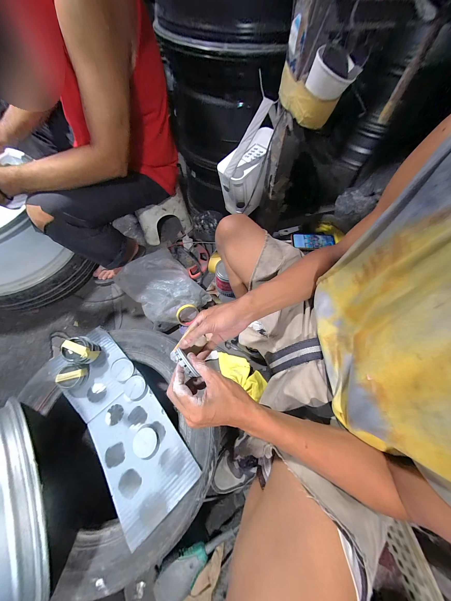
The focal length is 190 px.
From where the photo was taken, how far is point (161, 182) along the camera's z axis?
68.1 centimetres

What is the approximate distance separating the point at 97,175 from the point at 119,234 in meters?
0.277

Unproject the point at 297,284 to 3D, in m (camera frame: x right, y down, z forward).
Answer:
(0.141, -0.032, 0.383)

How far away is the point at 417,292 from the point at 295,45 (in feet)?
1.716

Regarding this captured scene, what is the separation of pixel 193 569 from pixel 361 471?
0.447m

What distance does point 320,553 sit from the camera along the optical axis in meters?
0.237

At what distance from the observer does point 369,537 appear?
0.248 m

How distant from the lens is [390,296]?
22.9 centimetres

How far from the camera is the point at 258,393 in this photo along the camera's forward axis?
64.8cm

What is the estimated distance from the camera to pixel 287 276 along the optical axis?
1.264 feet

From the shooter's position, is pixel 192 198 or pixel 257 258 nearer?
pixel 257 258

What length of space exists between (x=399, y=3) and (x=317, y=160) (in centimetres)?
71.7

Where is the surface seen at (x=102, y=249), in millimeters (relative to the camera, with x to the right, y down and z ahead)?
(-404, -167, 636)

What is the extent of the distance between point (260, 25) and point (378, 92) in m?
0.591

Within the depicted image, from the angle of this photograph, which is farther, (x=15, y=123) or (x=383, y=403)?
(x=15, y=123)

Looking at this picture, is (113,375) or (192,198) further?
(192,198)

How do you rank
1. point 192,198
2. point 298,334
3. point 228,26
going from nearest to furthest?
point 298,334, point 228,26, point 192,198

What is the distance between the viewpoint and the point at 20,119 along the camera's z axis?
55.4 centimetres

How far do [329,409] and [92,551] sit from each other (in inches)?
22.00

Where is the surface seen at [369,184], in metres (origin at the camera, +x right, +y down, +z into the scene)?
(0.698, -0.566, 0.944)

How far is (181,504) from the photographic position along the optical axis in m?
0.416

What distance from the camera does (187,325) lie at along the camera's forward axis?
77.3 centimetres

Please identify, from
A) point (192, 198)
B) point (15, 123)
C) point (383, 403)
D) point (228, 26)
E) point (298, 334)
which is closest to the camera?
point (383, 403)
